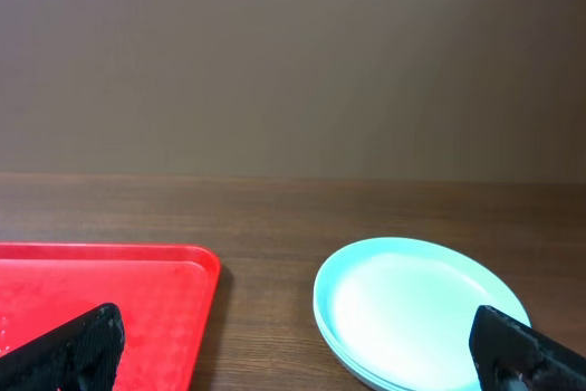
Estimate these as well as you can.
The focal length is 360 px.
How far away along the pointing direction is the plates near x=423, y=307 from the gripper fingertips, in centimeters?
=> 19.6 centimeters
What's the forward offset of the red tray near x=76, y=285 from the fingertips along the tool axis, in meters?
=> 0.223 meters
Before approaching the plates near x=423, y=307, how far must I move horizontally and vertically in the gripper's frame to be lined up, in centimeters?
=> 12.0 centimeters right, 17.6 centimeters down
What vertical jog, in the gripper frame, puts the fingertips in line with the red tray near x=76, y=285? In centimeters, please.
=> 17.4 centimeters down
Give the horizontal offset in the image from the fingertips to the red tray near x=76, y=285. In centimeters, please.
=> 22.9 centimeters left
